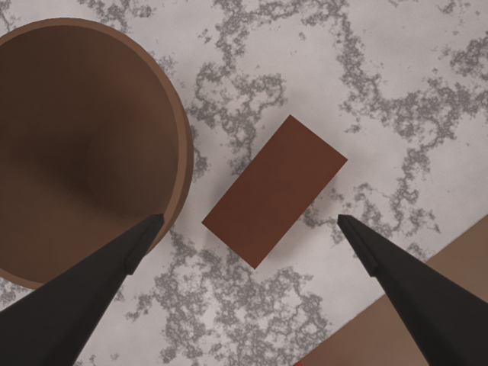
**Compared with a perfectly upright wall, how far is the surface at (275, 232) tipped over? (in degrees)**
90°

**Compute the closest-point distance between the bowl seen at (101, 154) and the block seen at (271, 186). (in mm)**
18 millimeters

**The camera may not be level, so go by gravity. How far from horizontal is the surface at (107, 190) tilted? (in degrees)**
0°

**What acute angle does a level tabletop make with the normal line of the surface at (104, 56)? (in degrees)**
17°

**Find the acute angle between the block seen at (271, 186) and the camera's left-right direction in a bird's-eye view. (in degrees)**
50°

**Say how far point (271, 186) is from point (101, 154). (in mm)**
140 millimeters

